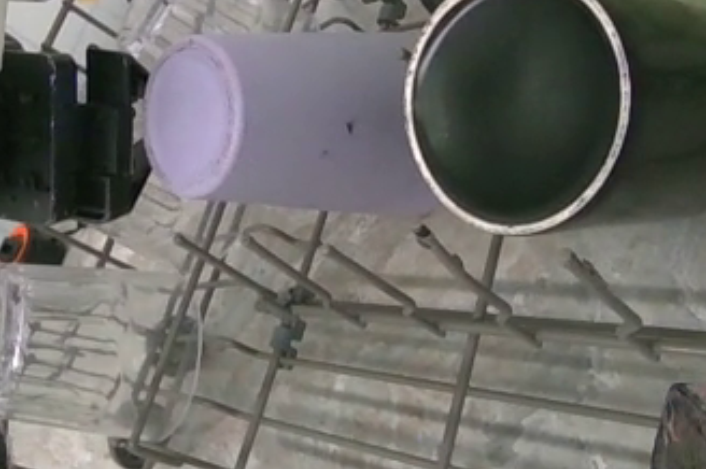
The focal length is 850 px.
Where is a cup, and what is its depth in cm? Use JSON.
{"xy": [255, 119], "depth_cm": 29.6}
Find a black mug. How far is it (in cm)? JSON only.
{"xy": [571, 97], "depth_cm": 23.3}
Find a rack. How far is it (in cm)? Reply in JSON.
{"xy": [418, 448], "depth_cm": 35.5}
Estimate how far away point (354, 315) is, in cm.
38.0
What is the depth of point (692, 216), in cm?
32.0
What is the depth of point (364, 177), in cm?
33.2
